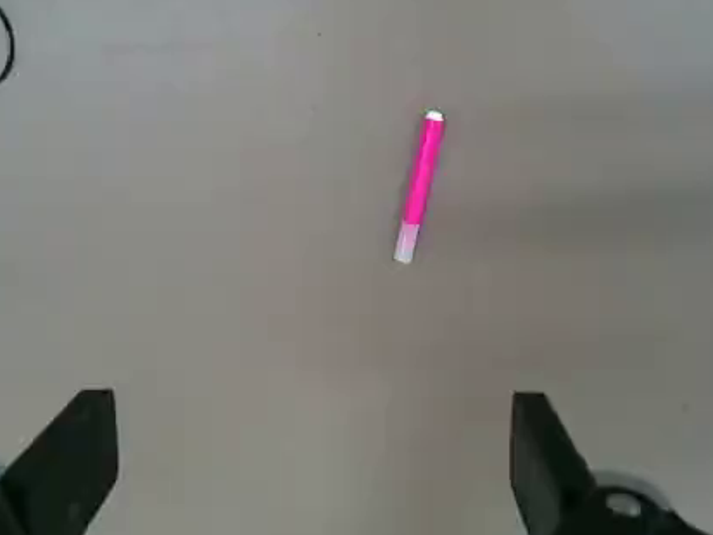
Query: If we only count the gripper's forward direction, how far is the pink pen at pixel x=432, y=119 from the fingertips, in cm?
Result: 41.1 cm along the approach axis.
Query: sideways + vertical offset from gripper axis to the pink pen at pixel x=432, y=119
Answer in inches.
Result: Move the gripper 2.6 in to the right and 2.1 in up.
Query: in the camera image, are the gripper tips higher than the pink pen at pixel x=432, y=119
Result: No.
